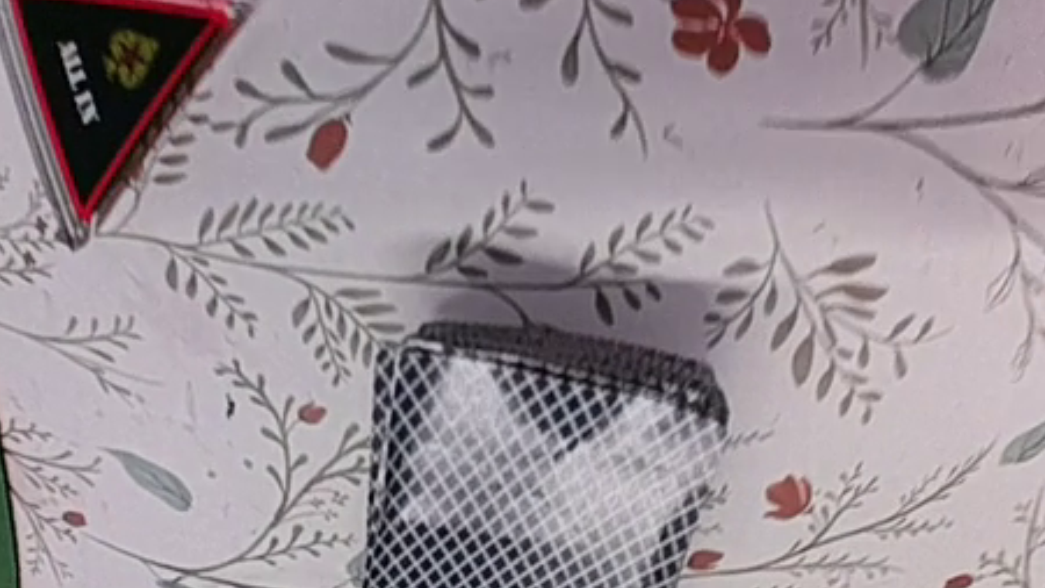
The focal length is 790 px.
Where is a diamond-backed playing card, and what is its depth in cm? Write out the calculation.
Position in the image: (549, 459)
Endpoints: (373, 479), (686, 550)
Apparent size = sqrt((686 - 373)^2 + (550 - 479)^2) = 321 px
True size: about 6.2 cm
Depth = focal length * true size / apparent size = 790 * 6.2 / 321 = 15.3 cm
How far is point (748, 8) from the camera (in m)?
0.142
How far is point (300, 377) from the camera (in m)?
0.170
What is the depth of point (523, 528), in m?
0.148
